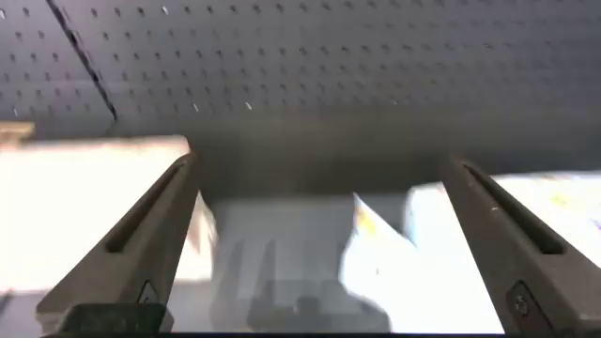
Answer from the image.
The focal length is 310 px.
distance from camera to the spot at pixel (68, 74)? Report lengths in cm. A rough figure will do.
42
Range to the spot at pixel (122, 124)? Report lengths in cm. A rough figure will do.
45
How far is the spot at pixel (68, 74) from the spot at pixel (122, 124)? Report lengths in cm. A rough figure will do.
9
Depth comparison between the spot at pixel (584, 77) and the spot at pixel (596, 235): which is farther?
spot at pixel (584, 77)
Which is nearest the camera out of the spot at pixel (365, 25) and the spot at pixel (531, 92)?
spot at pixel (365, 25)
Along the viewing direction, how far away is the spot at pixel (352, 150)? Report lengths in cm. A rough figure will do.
39
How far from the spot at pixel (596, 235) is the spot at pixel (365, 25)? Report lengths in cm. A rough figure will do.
32
